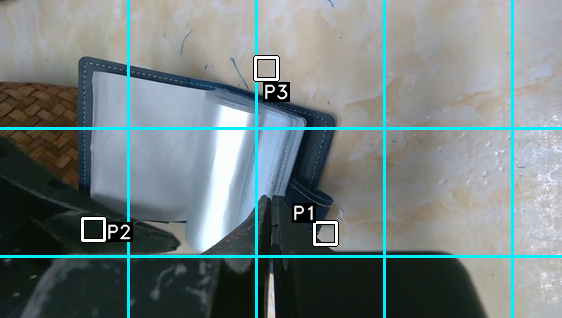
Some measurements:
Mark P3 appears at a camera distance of 6.6 inches.
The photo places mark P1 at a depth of 6.3 inches.
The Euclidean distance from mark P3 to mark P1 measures 4.0 inches.
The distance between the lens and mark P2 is 6.9 inches.
